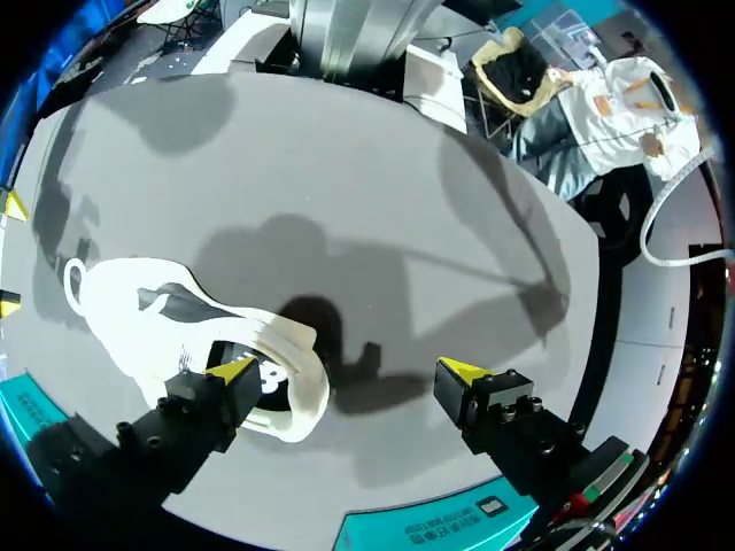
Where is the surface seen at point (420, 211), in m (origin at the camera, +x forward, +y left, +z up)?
(0.280, -0.073, 0.076)

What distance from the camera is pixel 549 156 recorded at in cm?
72.2

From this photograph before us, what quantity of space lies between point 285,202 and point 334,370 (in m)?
0.19

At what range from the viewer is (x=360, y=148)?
263 millimetres

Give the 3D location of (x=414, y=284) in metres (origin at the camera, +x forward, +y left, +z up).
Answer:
(0.275, -0.062, -0.011)

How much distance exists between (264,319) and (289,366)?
0.09 m

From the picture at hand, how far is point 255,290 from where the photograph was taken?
0.757 ft

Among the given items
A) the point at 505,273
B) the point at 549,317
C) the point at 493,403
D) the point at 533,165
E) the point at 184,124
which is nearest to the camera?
the point at 493,403

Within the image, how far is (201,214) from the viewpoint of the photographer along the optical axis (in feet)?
0.71

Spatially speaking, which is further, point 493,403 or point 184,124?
point 184,124

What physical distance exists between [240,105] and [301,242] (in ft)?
0.67

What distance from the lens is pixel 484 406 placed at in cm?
6.3

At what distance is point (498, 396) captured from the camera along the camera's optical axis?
62 mm

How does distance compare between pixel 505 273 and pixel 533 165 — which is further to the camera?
pixel 533 165

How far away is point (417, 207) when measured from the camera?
0.28 metres

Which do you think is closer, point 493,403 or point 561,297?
point 493,403

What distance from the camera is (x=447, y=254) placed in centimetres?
28.8

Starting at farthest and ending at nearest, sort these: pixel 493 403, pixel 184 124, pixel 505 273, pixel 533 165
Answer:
pixel 533 165, pixel 505 273, pixel 184 124, pixel 493 403

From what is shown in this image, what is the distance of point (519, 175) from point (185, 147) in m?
0.51

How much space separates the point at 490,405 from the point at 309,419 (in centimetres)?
11.5

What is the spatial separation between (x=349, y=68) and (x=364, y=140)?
0.42 meters

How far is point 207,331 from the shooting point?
0.14m

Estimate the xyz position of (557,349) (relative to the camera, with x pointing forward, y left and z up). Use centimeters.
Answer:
(36.1, -40.9, -15.5)
